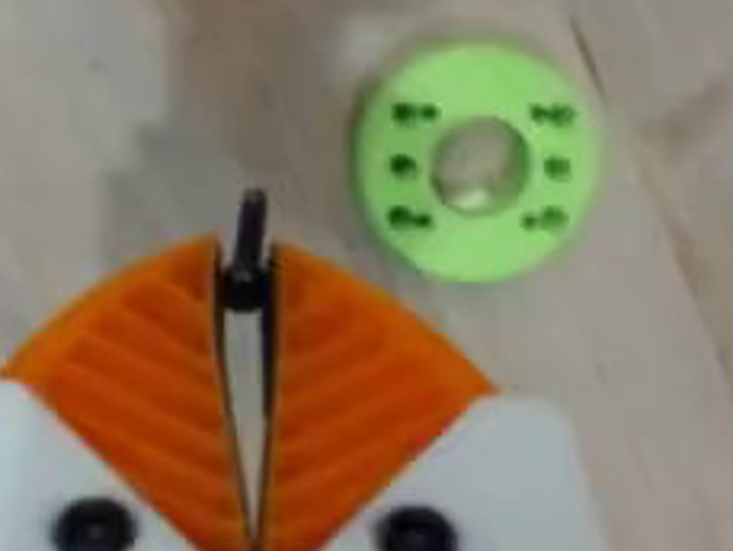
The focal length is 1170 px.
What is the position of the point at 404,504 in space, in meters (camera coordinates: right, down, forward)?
(0.004, 0.028, 0.148)

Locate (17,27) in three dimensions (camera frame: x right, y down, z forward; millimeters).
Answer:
(-126, -90, 408)

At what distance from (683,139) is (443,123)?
0.103 m

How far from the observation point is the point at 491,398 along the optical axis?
17.0 cm

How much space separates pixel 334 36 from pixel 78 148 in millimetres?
104

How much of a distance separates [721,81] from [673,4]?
0.119 ft

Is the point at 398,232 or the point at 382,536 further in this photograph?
the point at 398,232

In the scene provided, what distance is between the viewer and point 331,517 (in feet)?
0.484

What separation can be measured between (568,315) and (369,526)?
347 millimetres

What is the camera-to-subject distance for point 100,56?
1.366ft

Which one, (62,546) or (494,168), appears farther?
(494,168)

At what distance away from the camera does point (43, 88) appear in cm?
41.6

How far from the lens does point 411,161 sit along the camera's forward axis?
43.5 centimetres

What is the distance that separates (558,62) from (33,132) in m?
0.198

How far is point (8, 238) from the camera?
430 millimetres

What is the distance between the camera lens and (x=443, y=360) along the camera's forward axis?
0.175 metres

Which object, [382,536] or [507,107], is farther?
[507,107]

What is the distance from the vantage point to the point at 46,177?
1.397 ft

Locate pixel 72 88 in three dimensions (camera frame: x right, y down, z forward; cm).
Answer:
(-10.8, -6.9, 41.8)

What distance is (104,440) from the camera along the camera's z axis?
0.157 m

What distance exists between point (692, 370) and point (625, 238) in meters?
0.065
